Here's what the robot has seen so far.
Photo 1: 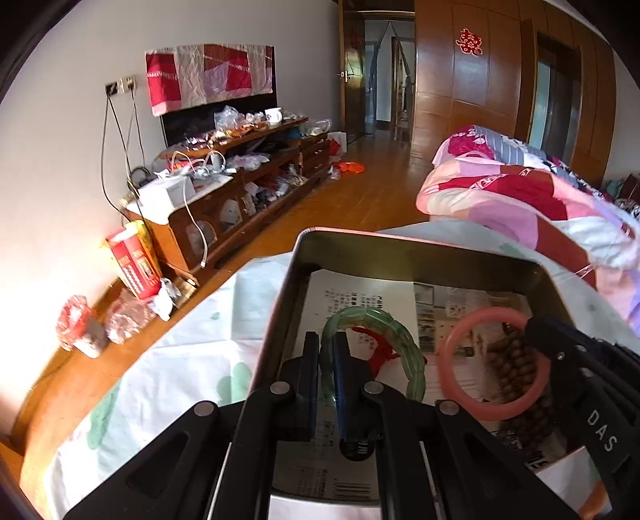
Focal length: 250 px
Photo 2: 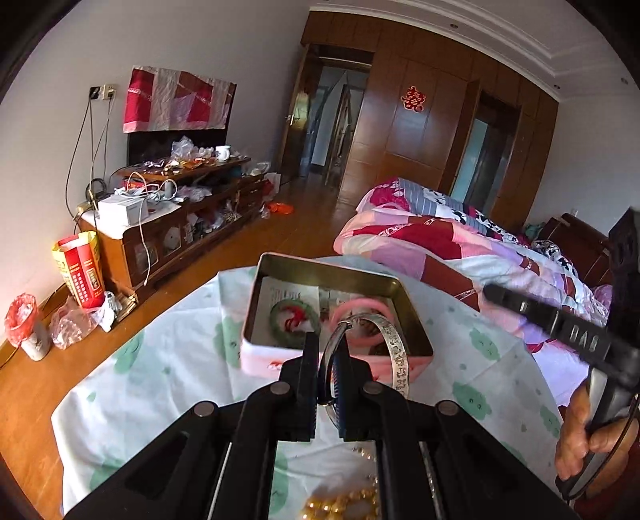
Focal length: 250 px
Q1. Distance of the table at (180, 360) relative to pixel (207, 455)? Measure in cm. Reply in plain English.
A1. Measured in 3D, the distance from pixel (207, 455) to the table at (180, 360) is 18.7 cm.

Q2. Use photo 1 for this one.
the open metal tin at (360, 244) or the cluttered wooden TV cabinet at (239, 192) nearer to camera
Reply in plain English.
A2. Comparing how far the open metal tin at (360, 244) and the cluttered wooden TV cabinet at (239, 192) are from the camera, the nearer is the open metal tin.

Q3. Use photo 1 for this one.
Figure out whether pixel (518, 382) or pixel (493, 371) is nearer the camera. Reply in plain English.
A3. Of pixel (518, 382) and pixel (493, 371), the one nearer the lens is pixel (518, 382).

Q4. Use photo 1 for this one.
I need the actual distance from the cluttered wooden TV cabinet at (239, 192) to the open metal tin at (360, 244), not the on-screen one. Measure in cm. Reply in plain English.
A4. A straight line from the cluttered wooden TV cabinet at (239, 192) to the open metal tin at (360, 244) would be 108.4 cm long.

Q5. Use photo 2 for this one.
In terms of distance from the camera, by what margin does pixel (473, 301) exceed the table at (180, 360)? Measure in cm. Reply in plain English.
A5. Pixel (473, 301) is more remote from the camera than the table at (180, 360) by 33.8 cm.

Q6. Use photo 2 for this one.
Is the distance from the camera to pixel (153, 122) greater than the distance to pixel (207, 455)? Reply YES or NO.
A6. YES

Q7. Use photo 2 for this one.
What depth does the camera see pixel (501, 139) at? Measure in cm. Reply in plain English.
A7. The distance from the camera to pixel (501, 139) is 219.6 cm.

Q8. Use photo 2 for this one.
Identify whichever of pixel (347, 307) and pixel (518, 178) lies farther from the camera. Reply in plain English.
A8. Between pixel (518, 178) and pixel (347, 307), the one that lies farther from the camera is pixel (518, 178).

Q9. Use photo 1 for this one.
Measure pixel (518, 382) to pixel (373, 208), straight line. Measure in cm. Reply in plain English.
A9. From pixel (518, 382) to pixel (373, 208) it is 154.0 cm.

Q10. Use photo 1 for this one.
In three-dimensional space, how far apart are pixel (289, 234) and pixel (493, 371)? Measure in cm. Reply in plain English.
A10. The distance from pixel (289, 234) to pixel (493, 371) is 125.5 cm.

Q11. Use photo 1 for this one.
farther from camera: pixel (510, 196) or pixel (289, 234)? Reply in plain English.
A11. Between pixel (510, 196) and pixel (289, 234), the greater distance from the camera belongs to pixel (289, 234).

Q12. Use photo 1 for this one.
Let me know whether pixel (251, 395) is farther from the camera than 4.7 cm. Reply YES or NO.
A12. YES

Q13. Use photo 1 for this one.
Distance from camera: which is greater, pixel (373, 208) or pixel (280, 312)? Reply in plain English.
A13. For pixel (373, 208) versus pixel (280, 312), the deeper object is pixel (373, 208).

